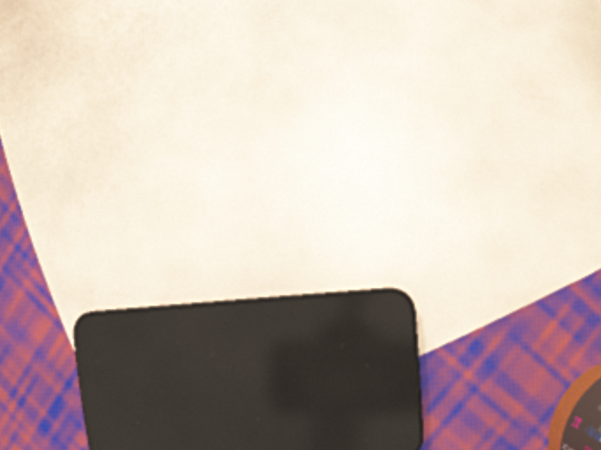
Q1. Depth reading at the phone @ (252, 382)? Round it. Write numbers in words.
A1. Eight inches

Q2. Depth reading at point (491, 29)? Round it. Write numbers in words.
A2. Eight inches

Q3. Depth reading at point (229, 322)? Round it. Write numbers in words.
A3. Eight inches

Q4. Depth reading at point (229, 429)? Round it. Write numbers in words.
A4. Eight inches

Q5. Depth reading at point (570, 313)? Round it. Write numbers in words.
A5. Eight inches

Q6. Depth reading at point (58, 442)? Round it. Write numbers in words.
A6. Nine inches

